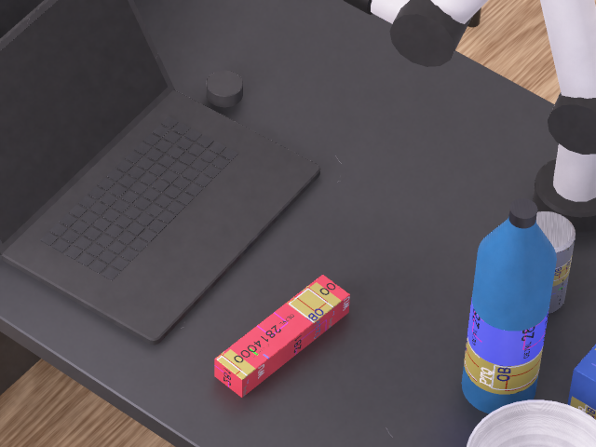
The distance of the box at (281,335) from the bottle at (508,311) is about 30 cm.
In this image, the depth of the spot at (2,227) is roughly 300 cm.
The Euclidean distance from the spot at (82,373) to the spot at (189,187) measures 31 cm.
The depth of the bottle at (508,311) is 273 cm.
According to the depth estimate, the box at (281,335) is 290 cm from the camera.
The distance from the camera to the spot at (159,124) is 316 cm.
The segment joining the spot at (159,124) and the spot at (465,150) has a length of 39 cm.
